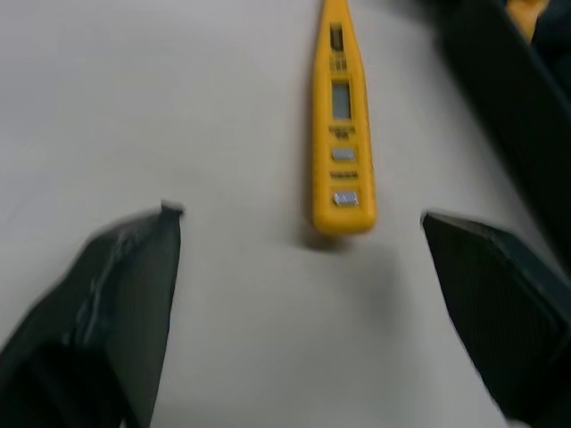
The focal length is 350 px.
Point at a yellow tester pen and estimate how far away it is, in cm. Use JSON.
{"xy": [343, 178], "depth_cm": 11.0}
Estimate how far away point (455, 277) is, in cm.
8.2
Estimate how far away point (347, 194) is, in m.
0.109
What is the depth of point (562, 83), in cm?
14.1
